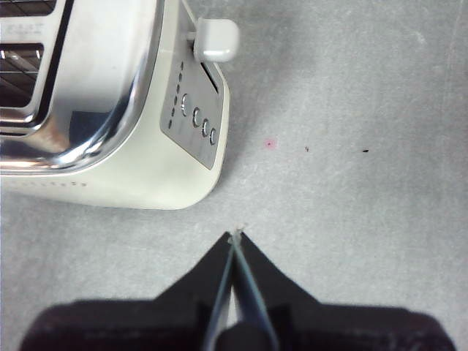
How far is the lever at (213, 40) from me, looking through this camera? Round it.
Looks like 21 centimeters.
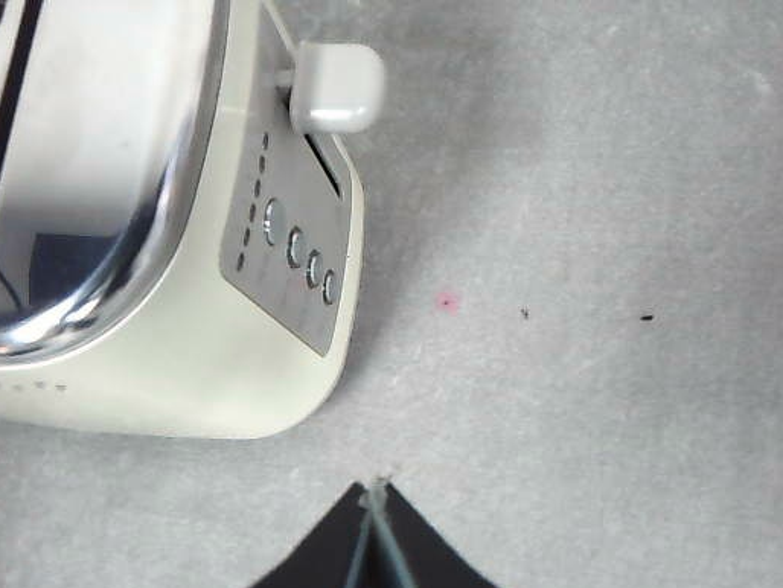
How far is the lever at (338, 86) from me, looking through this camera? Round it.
Looks like 21 centimeters.
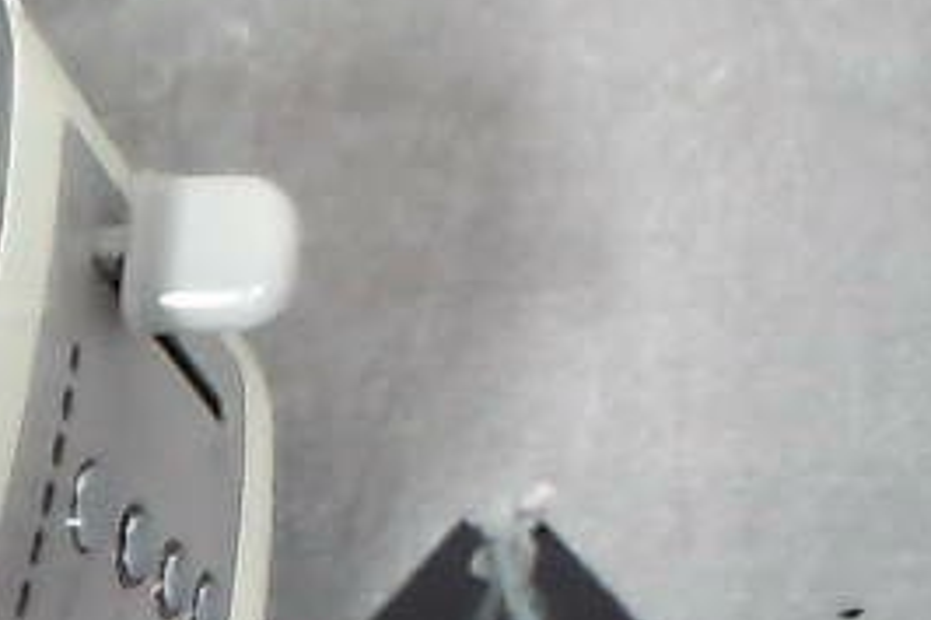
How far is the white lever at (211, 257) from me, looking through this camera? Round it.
Looks like 26 centimeters.
